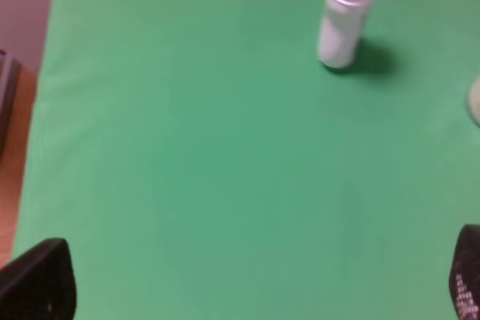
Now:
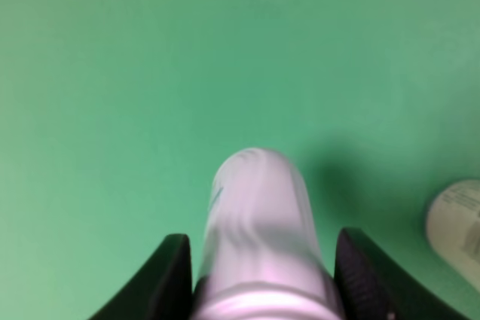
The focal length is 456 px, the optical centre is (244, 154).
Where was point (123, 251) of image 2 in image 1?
[238, 108]
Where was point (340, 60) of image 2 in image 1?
out of view
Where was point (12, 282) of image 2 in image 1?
[152, 122]
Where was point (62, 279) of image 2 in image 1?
[189, 124]
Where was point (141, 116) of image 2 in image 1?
[263, 16]
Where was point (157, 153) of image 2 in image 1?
[271, 41]
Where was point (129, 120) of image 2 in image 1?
[255, 18]
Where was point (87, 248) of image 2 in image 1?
[211, 103]
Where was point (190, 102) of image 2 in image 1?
[299, 9]
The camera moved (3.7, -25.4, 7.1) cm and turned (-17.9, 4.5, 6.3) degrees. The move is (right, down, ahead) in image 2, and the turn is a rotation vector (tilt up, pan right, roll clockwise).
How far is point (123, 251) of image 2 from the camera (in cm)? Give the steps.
Match in image 1: (238, 108)
Lens distortion: small
Corrected for the turn = (238, 108) rotated by (17.9, -4.5, -6.3) degrees = (186, -43)
Parallax in y = -43 - 251 = -294 px
Pixels from centre = -43 - 154 = -197 px
Depth = (focal length · move down - pixels from centre · move ahead) / parallax = (456 · (-25.4) - (-197) · 7.1) / (-294) = (-11582.4 - (-1398.7)) / (-294) = -10183.7 / (-294) = 34.6 cm
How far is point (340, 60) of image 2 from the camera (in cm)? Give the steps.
Match in image 1: out of view, so can't triangulate
Depth by eye ≈ 33.3 cm
